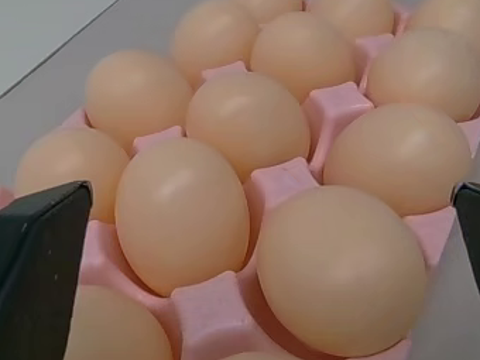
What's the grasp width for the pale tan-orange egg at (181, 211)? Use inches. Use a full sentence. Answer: A grasp on the pale tan-orange egg at (181, 211) requires a jaw opening of about 1.4 in.
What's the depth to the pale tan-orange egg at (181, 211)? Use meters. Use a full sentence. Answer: In camera coordinates, the pale tan-orange egg at (181, 211) has a depth of 0.146 m.
